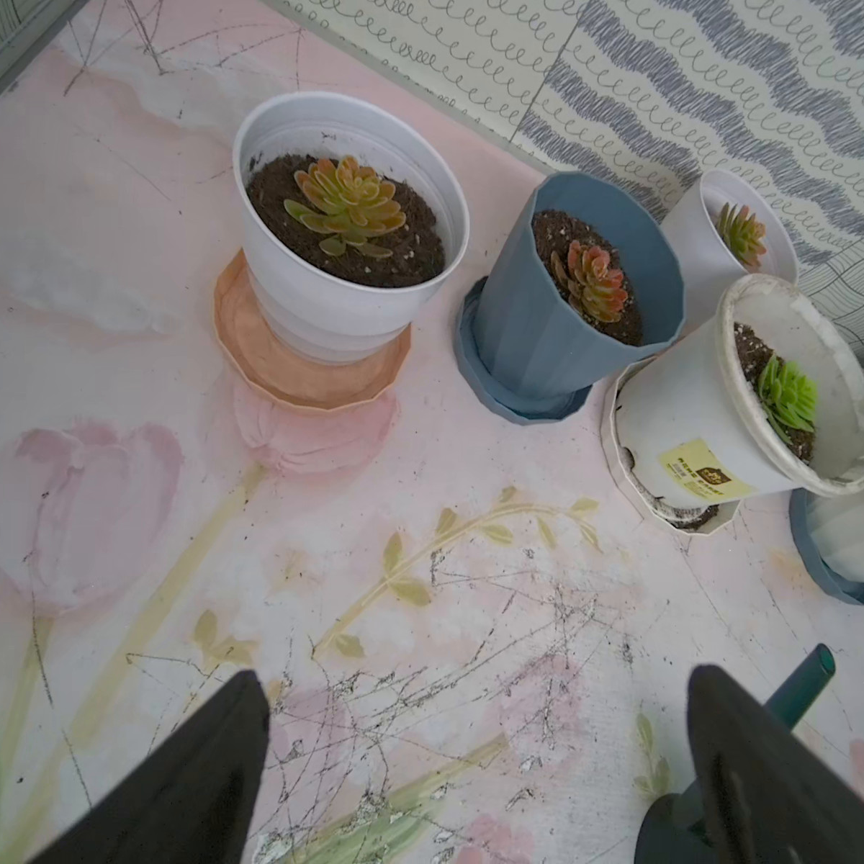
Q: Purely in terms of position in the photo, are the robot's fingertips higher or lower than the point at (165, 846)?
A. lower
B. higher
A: B
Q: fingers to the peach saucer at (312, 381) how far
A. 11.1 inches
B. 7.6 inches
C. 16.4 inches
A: A
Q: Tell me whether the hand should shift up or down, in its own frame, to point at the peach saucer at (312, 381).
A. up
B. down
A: B
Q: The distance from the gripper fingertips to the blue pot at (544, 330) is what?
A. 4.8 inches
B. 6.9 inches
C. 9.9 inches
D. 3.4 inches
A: C
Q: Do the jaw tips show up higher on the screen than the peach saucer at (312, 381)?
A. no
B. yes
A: A
